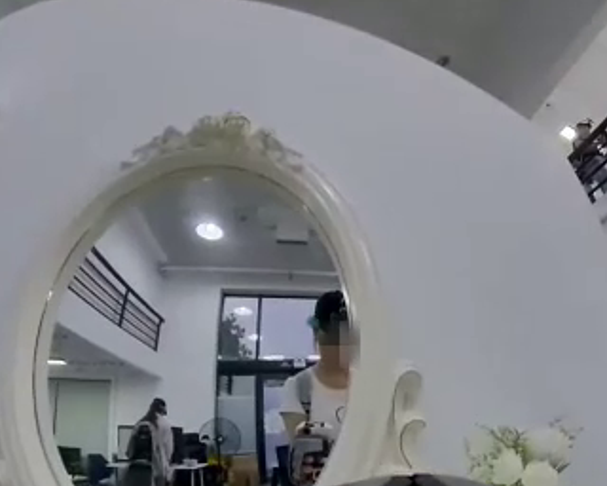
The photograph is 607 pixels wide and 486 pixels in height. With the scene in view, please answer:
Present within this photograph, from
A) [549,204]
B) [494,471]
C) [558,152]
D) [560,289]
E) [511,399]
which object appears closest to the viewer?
[494,471]

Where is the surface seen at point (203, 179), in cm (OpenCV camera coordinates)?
(-18.0, -11.6, 55.6)

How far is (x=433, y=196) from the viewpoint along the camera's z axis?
566 millimetres

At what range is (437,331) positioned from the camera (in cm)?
39.0

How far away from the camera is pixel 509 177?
652 millimetres

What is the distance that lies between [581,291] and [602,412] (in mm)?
294

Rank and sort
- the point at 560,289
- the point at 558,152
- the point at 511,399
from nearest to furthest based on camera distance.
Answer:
the point at 511,399 → the point at 560,289 → the point at 558,152

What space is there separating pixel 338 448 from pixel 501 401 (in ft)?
0.907

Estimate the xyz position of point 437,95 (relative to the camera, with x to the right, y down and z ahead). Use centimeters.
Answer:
(38.4, -49.5, 85.1)

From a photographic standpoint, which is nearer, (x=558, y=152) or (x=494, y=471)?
(x=494, y=471)

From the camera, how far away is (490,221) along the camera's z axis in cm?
54.3

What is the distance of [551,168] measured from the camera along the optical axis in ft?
2.407

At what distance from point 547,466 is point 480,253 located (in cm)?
41.2

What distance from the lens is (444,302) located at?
0.421 meters

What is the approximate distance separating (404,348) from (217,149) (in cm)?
45.4

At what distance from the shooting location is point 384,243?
1.589 ft

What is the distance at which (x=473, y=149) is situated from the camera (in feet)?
2.290

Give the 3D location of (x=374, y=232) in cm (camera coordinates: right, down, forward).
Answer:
(12.0, -2.1, 49.8)

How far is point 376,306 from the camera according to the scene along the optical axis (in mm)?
365

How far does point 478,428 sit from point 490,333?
16.6cm

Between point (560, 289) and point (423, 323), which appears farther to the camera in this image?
point (560, 289)

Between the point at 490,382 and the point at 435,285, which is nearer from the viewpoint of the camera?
the point at 490,382

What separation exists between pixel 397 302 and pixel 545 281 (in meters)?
0.361
